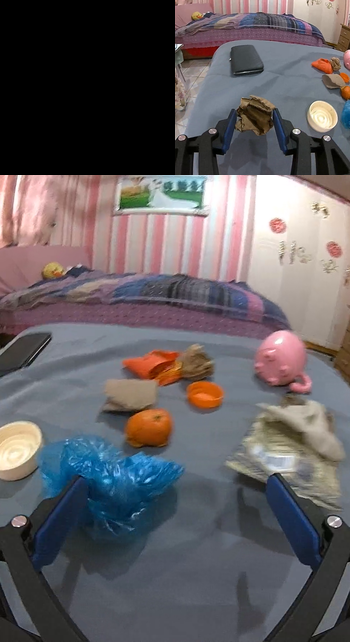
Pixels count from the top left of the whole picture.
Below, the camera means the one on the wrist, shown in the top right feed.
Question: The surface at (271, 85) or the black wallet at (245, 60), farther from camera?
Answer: black wallet at (245, 60)

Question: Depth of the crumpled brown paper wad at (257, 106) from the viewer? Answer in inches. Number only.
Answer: 4.7

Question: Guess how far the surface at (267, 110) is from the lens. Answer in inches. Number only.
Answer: 4.6

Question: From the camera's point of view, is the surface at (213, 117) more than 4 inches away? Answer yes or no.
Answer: Yes

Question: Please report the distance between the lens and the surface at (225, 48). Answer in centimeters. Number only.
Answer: 36.0

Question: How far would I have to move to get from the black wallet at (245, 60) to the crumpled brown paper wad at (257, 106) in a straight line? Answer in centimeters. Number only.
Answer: 18.9

